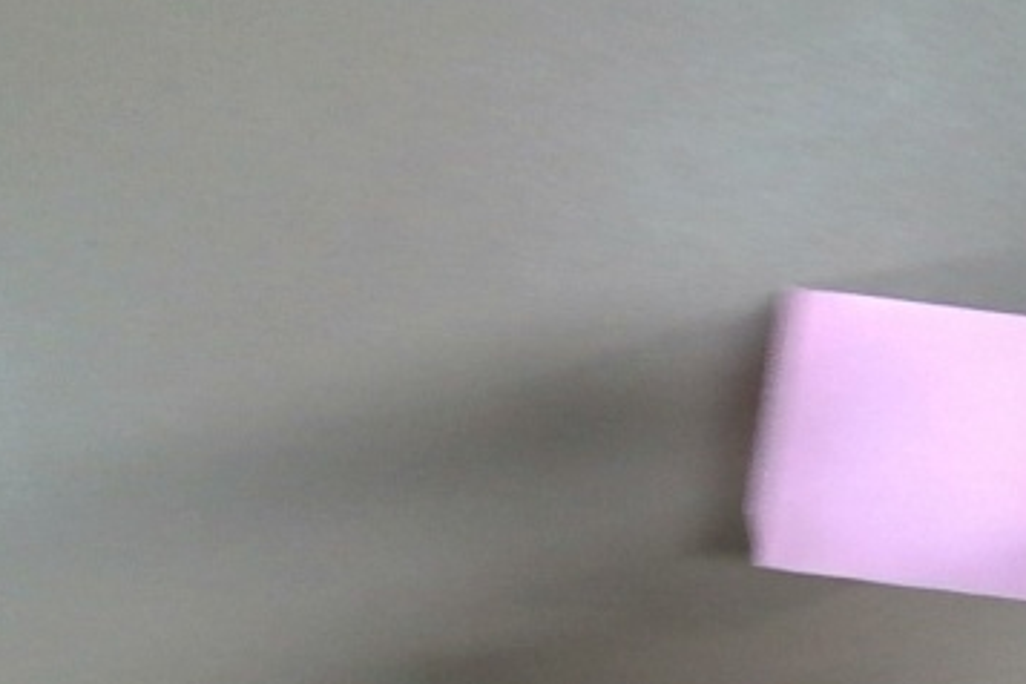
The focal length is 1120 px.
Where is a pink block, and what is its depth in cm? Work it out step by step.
Position in the image: (923, 438)
Endpoints: (907, 586), (943, 306)
Apparent size = √((943 - 907)² + (586 - 306)²) = 282 px
Real size ≈ 6.0 cm
Depth = focal length · real size / apparent size = 1120 · 6.0 / 282 = 23.8 cm
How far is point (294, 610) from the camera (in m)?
0.305
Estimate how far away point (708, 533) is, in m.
0.298
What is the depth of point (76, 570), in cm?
30.4
